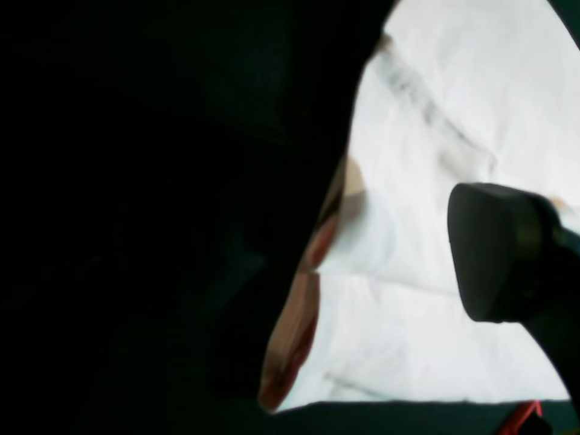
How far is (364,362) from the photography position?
151 millimetres

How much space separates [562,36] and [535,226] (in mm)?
194

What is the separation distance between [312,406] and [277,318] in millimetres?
54

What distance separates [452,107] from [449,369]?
0.496ft

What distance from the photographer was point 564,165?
20.6 cm

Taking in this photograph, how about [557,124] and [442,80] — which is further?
[557,124]

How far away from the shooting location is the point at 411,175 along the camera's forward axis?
5.79 inches

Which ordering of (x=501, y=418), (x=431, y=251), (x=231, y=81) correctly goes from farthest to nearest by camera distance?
(x=501, y=418) > (x=431, y=251) > (x=231, y=81)

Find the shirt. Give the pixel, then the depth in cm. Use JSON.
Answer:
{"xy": [467, 109], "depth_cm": 15.4}

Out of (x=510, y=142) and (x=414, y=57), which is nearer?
(x=414, y=57)

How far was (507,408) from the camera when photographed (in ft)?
0.792

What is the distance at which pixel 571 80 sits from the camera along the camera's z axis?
190 mm

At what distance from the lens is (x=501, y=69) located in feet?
0.532

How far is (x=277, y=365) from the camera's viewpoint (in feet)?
0.463

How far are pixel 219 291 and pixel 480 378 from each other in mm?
192

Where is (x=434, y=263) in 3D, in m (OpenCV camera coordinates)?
(0.074, 0.023, 0.161)

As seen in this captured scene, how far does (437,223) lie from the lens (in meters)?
0.159

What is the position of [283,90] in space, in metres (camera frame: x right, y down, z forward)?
(-0.002, -0.047, 0.122)
